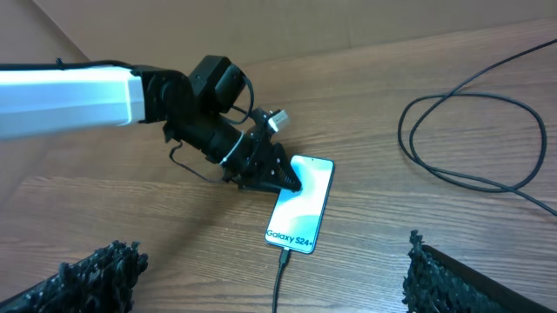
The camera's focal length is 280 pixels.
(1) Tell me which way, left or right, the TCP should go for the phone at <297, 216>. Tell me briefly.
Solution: Right.
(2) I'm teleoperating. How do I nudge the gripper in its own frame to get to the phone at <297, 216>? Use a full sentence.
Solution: The gripper should go 3.1 cm to the right, 19.5 cm down and 28.5 cm forward.
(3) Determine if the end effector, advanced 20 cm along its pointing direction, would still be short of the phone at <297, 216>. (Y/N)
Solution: Y
